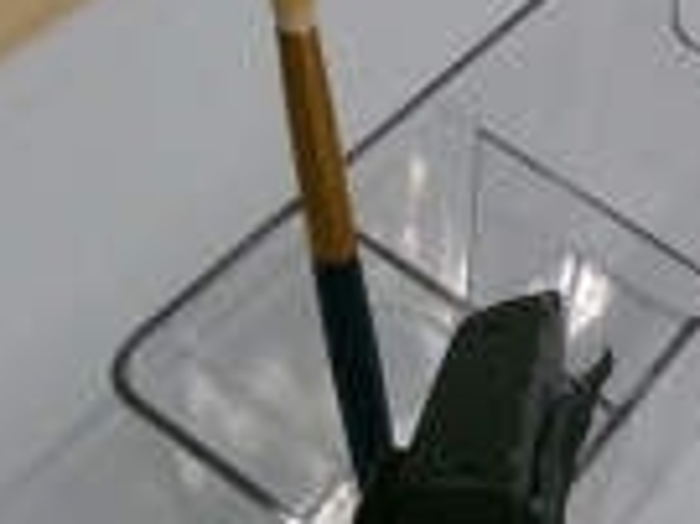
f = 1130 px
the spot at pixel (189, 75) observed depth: 34 cm
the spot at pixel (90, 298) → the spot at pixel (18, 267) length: 2 cm
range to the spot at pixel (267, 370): 20 cm
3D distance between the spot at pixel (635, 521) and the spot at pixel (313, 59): 14 cm
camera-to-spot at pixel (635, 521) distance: 25 cm
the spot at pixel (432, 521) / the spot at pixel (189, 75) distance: 28 cm
